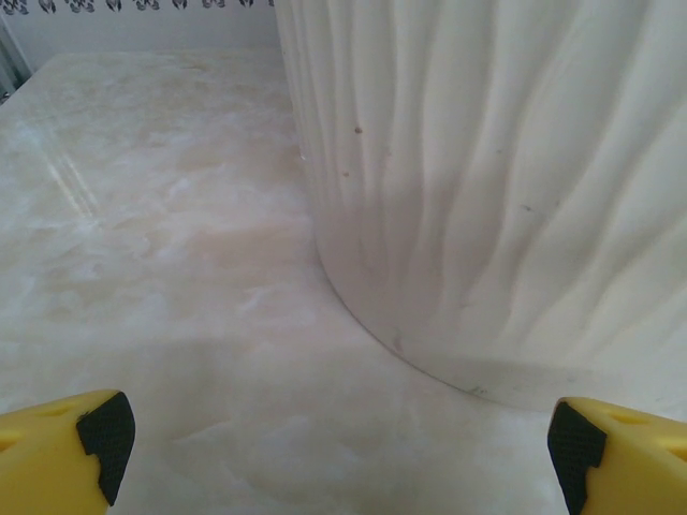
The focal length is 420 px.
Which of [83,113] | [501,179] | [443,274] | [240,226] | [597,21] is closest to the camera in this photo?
[597,21]

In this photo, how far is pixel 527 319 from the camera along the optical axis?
0.118 meters

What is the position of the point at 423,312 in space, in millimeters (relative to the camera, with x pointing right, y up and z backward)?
(29, -17, -141)

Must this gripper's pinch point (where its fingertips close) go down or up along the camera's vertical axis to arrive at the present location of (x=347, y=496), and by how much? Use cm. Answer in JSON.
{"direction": "down", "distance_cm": 4.7}

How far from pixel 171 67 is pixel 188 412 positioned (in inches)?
12.98

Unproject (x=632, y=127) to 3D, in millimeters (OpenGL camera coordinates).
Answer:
(49, 22, -69)

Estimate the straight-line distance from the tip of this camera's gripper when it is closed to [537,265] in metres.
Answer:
0.058

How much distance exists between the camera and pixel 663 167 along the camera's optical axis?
73mm

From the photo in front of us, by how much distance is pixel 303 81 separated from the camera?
12.4cm

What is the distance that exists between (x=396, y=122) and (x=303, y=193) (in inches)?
6.40

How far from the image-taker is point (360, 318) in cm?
18.6

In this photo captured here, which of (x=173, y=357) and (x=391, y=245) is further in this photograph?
(x=173, y=357)

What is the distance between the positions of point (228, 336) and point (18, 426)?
4.58 inches

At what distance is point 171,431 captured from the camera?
161 millimetres

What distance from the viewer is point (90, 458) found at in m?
0.081

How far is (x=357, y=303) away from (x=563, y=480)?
10.1cm

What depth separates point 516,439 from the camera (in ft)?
0.510

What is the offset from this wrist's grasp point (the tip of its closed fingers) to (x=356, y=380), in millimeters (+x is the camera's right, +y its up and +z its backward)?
(8, -15, -79)

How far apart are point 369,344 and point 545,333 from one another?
7.9cm

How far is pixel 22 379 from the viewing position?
17.7 centimetres

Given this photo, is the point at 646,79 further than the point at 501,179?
No

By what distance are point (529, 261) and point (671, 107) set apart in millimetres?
43

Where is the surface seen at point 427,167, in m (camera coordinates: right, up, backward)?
(0.021, 0.021, -0.096)

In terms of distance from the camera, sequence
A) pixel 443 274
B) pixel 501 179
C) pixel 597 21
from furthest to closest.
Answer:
pixel 443 274 > pixel 501 179 > pixel 597 21

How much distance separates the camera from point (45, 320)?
0.197 meters

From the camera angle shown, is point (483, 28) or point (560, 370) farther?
point (560, 370)

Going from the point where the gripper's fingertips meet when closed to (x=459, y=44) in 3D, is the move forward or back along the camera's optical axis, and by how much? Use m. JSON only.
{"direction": "back", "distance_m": 0.021}
